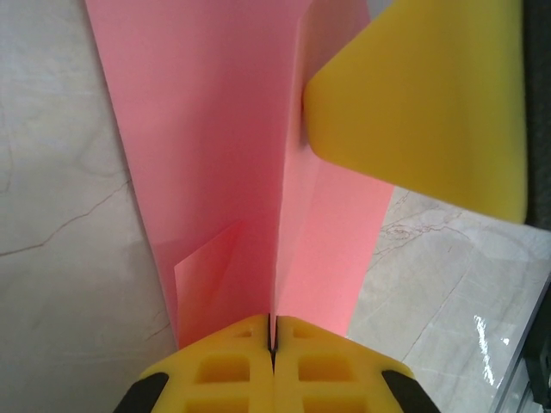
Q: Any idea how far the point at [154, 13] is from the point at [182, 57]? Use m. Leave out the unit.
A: 0.011
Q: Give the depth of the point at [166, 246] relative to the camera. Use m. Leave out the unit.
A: 0.082
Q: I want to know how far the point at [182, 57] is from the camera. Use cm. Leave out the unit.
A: 8.2
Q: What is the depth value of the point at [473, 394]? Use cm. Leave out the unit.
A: 18.9
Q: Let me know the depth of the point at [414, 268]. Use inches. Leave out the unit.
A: 5.9
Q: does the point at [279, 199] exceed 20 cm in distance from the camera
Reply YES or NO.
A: NO
